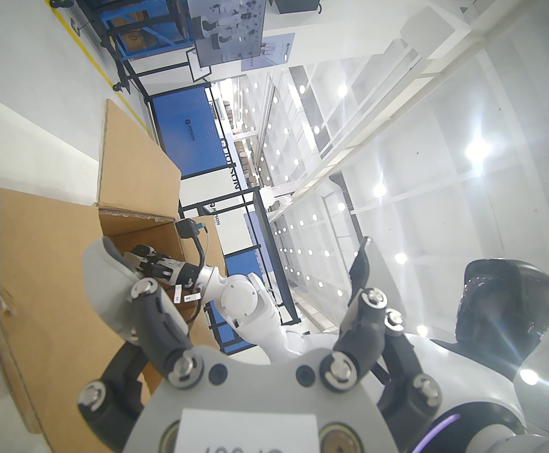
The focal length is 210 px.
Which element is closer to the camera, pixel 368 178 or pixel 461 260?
pixel 461 260

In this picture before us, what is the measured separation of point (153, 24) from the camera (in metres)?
2.032

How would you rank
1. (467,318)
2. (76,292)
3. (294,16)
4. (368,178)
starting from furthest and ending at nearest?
(368,178), (294,16), (467,318), (76,292)

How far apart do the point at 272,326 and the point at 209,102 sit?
12.861 ft

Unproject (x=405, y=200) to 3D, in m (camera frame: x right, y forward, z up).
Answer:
(3.117, 4.367, 0.657)

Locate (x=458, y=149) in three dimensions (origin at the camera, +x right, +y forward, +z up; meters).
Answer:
(3.574, 3.508, 1.473)

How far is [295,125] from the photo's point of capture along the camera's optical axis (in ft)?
18.155

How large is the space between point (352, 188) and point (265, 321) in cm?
582.3

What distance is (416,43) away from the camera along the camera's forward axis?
2.914 metres

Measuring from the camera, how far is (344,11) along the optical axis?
2497mm

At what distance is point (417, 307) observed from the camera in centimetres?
425.6

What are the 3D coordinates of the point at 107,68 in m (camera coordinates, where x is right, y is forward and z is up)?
(-1.701, 2.089, 1.774)

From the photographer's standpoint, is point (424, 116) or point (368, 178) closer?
point (424, 116)

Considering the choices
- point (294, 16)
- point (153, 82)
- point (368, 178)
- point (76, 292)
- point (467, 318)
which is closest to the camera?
point (76, 292)

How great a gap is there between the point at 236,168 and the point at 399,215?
368.3 centimetres

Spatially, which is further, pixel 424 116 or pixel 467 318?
pixel 424 116

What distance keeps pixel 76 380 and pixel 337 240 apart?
21.164 ft

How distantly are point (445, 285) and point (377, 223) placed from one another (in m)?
1.827

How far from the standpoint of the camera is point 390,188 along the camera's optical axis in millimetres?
4607

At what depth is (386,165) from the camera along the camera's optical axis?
183.90 inches

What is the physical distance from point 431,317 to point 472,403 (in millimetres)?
5268

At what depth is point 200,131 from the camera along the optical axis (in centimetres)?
338.2

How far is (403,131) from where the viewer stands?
4323mm
